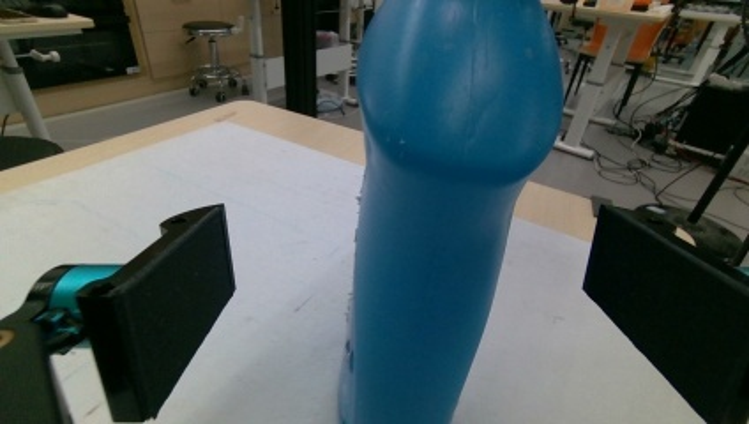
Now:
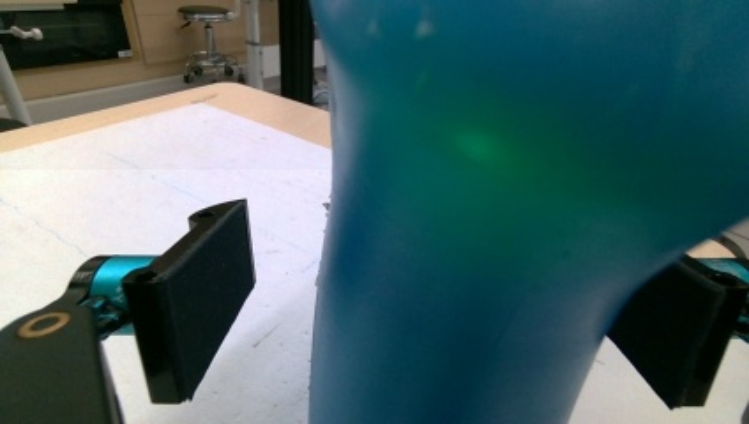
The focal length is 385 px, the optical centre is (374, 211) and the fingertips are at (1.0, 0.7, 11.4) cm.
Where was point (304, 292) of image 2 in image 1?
[330, 272]
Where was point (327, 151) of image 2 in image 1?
[339, 160]
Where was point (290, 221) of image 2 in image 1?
[313, 219]
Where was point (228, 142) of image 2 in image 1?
[254, 155]
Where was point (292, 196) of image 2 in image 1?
[314, 198]
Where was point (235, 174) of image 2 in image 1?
[265, 181]
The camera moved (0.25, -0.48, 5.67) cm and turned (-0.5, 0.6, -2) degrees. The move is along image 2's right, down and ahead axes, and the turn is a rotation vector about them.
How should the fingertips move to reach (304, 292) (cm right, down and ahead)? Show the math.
In image 1: (330, 272)
Lens distortion: small
Corrected for the turn = (330, 272) rotated by (0.5, -0.6, 2) degrees = (324, 267)
Shift in y = 267 - 292 = -25 px
Pixels from centre = 267 - 211 = 56 px
Depth = (focal length · move down - pixels from centre · move ahead) / shift = (385 · (-0.48) - 56 · 5.67) / (-25) = (-184.8 - 317.52) / (-25) = -502.32 / (-25) = 20.1 cm
Right of the camera = (x - centre x) · depth / focal length = (304 - 374) · 20.1 / 385 = -3.7 cm
Down from the camera = (y - centre y) · depth / focal length = (292 - 211) · 20.1 / 385 = 4.2 cm
Offset = (right, down, depth) - fingertips = (-3.7, 4.2, 20.1) - (1.0, 0.7, 11.4) = (-4.7, 3.5, 8.7) cm
Between the fingers? no
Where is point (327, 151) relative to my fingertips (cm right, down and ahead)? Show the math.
In image 1: (339, 160)
Lens distortion: small, but the shift is too small to rely on once the turn is undone
Estimated depth ≈ 34.2 cm
Right of the camera = (x - centre x) · depth / focal length = (327 - 374) · 34.2 / 385 = -4.2 cm
Down from the camera = (y - centre y) · depth / focal length = (151 - 211) · 34.2 / 385 = -5.3 cm
Offset = (right, down, depth) - fingertips = (-4.2, -5.3, 34.2) - (1.0, 0.7, 11.4) = (-5.2, -6.0, 22.8) cm
Between the fingers? no
